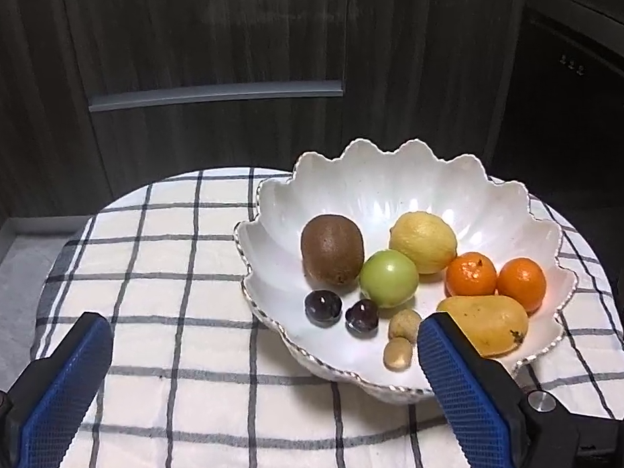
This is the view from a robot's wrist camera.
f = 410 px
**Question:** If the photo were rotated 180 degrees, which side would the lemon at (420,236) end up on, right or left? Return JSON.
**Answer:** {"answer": "left"}

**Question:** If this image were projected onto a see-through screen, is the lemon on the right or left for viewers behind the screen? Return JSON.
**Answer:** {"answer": "left"}

